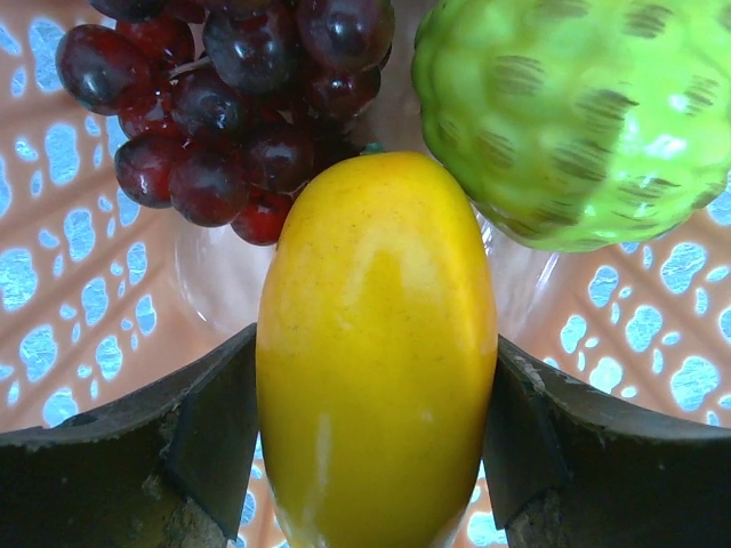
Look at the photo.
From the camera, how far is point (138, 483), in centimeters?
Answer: Maybe 6.5 centimeters.
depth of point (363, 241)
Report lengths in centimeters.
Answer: Depth: 9.2 centimeters.
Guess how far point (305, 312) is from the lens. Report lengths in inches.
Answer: Around 3.7 inches.
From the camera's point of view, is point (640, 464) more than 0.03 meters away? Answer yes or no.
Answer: yes
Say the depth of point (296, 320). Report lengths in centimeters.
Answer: 9.4 centimeters or so.
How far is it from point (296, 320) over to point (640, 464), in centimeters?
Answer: About 6.4 centimeters apart.
